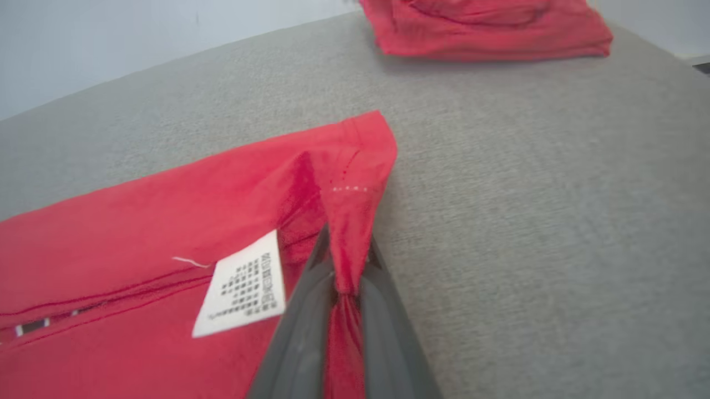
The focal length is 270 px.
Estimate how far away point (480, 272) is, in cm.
11.3
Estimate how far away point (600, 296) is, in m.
0.102
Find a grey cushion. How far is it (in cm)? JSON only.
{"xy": [543, 228], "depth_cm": 11.9}
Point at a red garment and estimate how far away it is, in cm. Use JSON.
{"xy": [445, 29], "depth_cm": 16.6}
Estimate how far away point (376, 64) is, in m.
0.210
